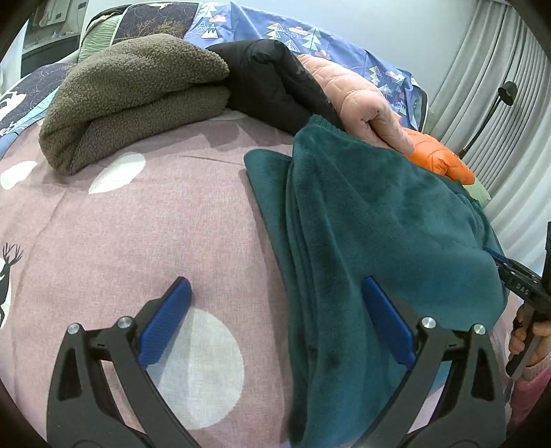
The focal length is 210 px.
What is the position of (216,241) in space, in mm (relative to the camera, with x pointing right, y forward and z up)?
(-41, 141, -15)

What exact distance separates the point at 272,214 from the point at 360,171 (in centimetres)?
7.4

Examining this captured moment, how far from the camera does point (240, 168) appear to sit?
0.20 metres

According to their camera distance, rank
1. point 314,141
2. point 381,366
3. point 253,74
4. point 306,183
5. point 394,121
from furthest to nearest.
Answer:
1. point 394,121
2. point 253,74
3. point 314,141
4. point 306,183
5. point 381,366

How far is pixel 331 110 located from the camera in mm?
282

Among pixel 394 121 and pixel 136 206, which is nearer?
pixel 136 206

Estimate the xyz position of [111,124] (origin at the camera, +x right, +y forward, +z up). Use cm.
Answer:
(-18.2, 16.3, 10.4)

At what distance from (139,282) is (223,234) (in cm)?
6.7

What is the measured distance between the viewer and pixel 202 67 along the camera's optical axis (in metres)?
0.18

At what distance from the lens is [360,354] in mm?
79

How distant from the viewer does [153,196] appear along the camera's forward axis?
150 millimetres

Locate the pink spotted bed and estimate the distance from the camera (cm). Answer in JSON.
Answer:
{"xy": [138, 214], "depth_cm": 13.5}

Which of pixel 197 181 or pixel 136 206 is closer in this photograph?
pixel 136 206

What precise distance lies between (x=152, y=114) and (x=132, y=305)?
0.679 feet

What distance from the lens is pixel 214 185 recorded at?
177 millimetres

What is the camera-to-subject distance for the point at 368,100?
26.5 cm

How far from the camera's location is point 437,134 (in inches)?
46.51

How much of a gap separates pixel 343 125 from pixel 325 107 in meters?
0.05
